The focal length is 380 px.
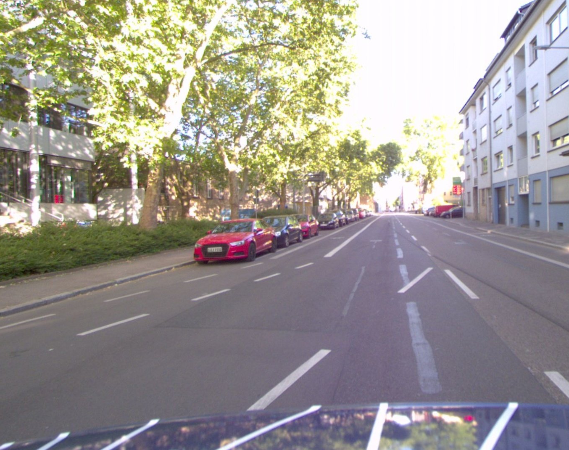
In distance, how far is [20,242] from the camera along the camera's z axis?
13189 millimetres

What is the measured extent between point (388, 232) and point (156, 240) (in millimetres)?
14526

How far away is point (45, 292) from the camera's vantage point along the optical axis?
10371 mm

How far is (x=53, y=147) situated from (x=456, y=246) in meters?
26.2

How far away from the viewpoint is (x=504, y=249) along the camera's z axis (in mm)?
13266

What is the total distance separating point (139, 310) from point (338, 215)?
2996 cm

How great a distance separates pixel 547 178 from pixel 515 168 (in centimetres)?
535

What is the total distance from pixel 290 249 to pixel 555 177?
45.6 ft

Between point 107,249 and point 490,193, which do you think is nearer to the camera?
point 107,249

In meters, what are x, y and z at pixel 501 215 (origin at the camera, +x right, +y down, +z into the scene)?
(17.68, -0.72, 27.79)

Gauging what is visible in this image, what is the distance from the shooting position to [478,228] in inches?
993

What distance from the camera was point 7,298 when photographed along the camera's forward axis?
979cm

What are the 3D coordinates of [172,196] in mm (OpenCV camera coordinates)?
(-11316, -3274, 46957)

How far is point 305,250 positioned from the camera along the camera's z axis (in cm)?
1698

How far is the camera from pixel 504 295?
21.2 feet

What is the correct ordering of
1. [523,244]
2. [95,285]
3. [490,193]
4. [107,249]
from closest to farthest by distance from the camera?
[95,285]
[107,249]
[523,244]
[490,193]

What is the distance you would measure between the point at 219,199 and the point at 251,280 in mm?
48781

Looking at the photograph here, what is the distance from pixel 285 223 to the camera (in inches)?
764

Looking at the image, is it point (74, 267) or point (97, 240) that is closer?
point (74, 267)

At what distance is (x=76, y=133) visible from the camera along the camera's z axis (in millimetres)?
36299

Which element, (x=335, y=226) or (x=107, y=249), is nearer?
(x=107, y=249)

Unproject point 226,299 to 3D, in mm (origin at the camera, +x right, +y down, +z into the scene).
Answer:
(-994, 1464, 8235)

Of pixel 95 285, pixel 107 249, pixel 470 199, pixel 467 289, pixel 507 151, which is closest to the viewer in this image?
pixel 467 289
